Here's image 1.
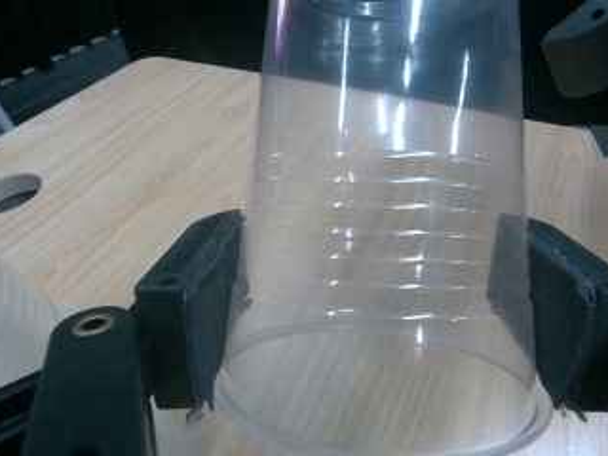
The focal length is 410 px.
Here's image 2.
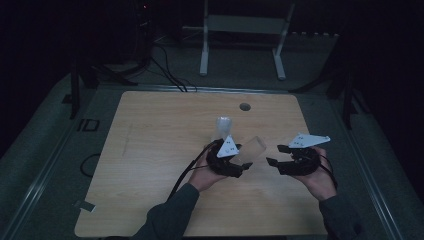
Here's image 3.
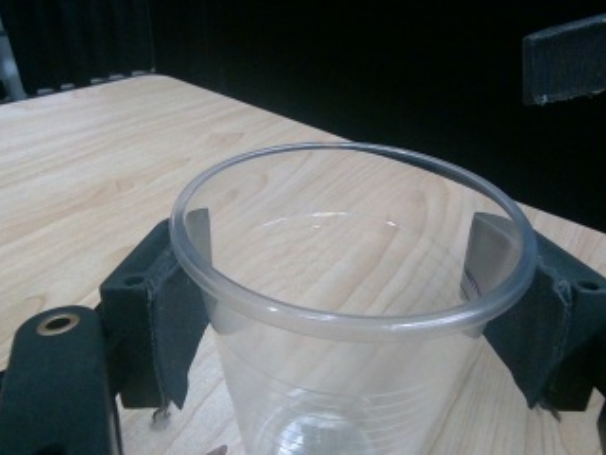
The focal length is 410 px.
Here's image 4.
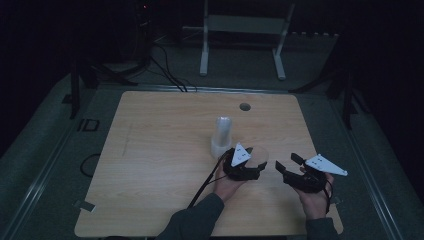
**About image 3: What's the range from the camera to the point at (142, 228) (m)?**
The depth of the point at (142, 228) is 0.24 meters.

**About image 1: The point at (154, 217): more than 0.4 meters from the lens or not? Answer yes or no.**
no

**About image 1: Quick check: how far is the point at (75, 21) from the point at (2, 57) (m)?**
The actual distance between the point at (75, 21) and the point at (2, 57) is close to 0.40 meters.

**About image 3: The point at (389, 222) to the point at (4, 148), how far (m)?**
As the crow flies, the point at (389, 222) to the point at (4, 148) is 0.32 meters.

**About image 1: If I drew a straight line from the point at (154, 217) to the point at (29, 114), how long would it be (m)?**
The point at (154, 217) and the point at (29, 114) are 1.83 meters apart.

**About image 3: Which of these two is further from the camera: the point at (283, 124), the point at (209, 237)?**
When the point at (283, 124) and the point at (209, 237) are compared by camera distance, the farther is the point at (283, 124).

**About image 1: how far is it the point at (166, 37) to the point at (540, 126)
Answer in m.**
The distance of the point at (166, 37) from the point at (540, 126) is about 1.29 meters.

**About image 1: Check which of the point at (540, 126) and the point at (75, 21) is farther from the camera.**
Checking the point at (540, 126) against the point at (75, 21), the farther from the camera turns out to be the point at (75, 21).

